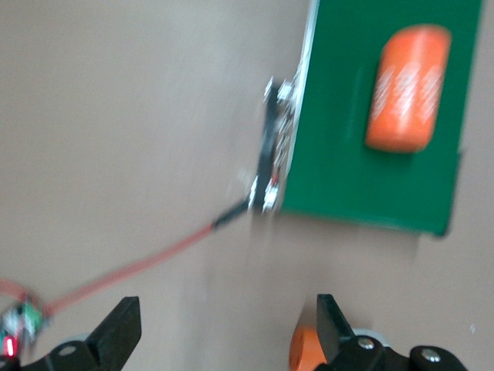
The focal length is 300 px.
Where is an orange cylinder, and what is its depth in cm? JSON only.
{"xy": [414, 57], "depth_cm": 23.0}
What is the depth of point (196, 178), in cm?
31.9
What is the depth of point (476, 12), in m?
0.26
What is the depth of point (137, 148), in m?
0.32
